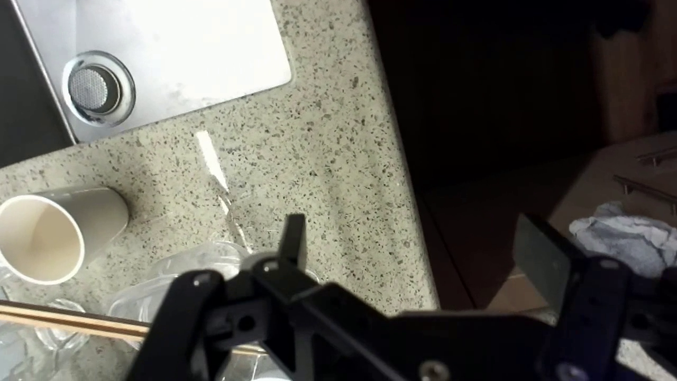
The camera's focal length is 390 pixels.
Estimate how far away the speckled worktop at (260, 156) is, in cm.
43.8
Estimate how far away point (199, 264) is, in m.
0.455
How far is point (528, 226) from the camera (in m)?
0.149
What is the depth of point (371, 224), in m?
0.433
